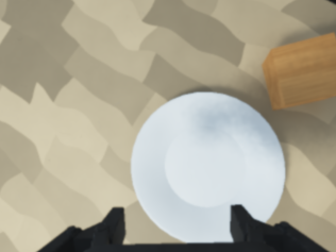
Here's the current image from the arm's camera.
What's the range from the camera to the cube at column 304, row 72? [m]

0.180 metres

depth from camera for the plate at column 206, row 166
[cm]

23.7 centimetres

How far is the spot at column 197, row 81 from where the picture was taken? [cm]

24.5 centimetres

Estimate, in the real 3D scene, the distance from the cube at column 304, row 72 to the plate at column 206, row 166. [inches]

4.7 inches

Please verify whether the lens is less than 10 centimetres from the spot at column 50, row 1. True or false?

false

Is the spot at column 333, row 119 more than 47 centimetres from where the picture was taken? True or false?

false

